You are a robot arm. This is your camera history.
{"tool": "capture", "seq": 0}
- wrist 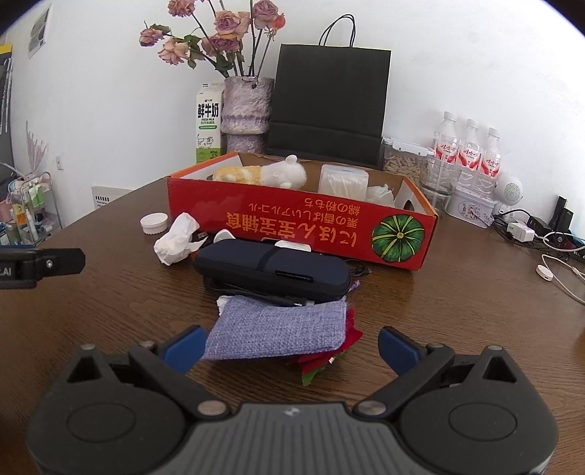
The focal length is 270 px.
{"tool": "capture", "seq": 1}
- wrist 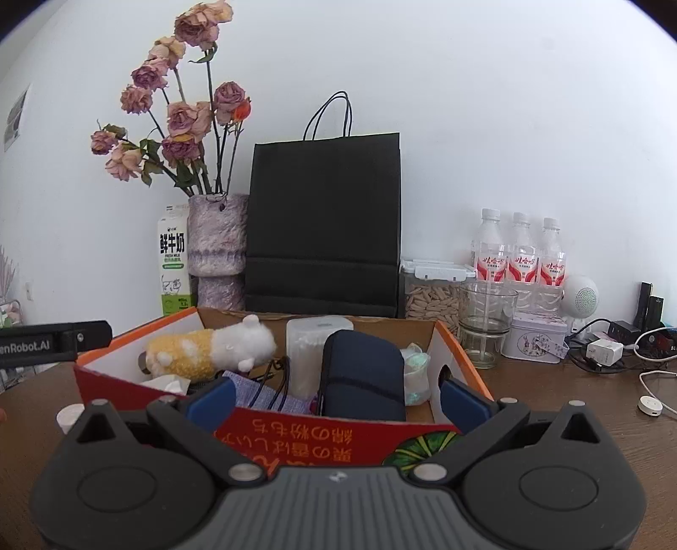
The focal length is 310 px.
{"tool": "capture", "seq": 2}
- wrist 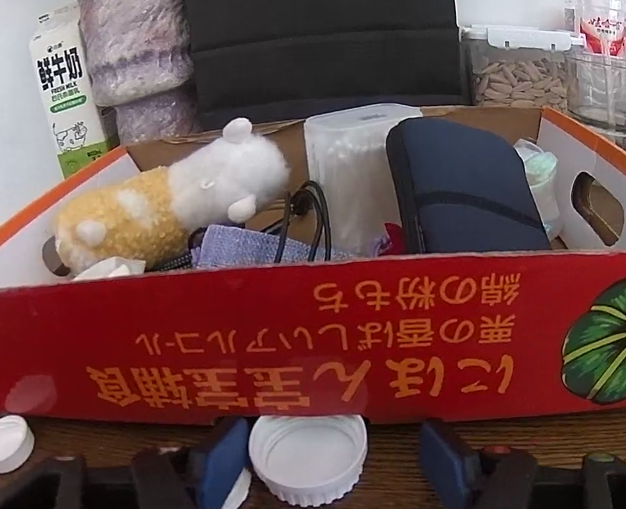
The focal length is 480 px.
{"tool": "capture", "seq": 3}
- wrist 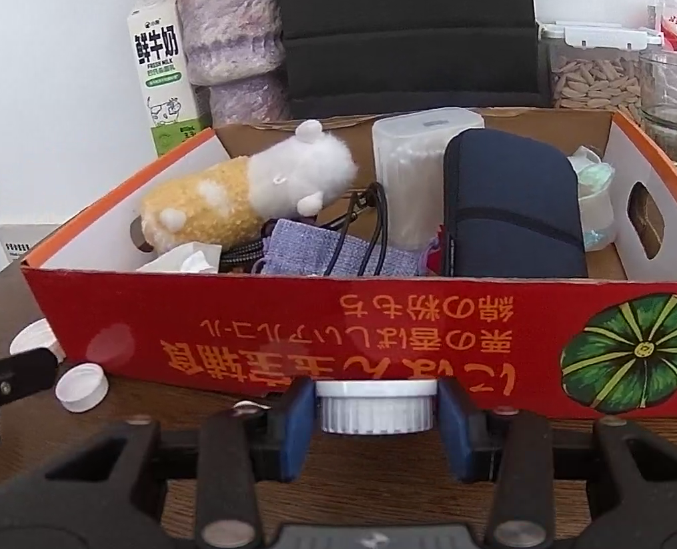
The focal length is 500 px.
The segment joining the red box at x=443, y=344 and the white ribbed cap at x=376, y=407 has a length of 5.5 centimetres.
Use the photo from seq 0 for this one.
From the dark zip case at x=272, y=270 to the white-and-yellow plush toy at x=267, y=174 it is 21.0 centimetres.
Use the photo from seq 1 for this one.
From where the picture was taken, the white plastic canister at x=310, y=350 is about 28.5 centimetres away.
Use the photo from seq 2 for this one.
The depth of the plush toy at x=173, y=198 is 25.5 centimetres.
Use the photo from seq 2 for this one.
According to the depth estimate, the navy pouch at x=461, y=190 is 18.9 centimetres from the camera.
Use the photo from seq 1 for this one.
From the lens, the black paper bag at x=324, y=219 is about 47.4 centimetres away.
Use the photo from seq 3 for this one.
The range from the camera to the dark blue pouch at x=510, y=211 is 21.0 centimetres.
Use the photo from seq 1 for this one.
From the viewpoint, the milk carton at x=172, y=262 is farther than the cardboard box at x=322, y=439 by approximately 40.1 centimetres.
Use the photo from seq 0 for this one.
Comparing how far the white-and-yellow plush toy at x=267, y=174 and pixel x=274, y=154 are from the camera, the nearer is the white-and-yellow plush toy at x=267, y=174.
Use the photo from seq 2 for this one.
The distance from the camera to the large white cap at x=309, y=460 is 14.6 centimetres.
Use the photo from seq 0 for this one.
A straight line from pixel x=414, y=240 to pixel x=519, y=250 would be 36.2 centimetres long.
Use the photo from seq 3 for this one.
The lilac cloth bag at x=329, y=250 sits 26.7 centimetres from the camera.
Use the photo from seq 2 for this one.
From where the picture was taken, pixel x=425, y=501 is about 14.0 centimetres away.
